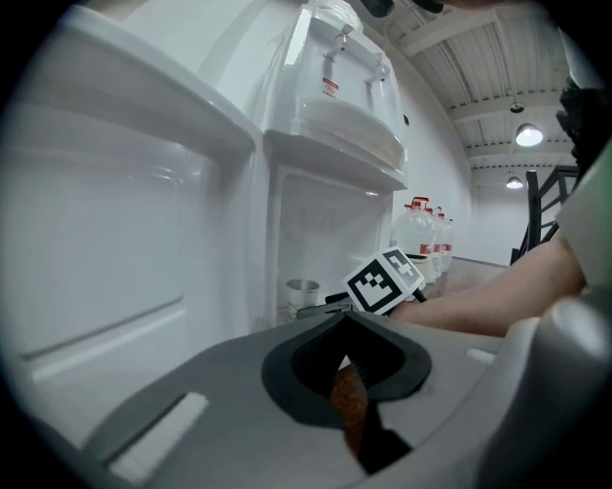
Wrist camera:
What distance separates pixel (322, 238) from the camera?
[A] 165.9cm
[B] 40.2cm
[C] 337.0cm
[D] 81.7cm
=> B
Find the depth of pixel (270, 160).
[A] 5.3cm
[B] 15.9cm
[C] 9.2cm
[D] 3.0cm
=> B
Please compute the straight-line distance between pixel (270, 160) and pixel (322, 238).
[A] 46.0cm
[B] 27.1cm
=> B
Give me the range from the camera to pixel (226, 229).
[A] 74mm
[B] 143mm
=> B
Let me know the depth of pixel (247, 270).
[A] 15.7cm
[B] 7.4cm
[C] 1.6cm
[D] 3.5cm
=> A
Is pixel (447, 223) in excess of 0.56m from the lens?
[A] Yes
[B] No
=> A
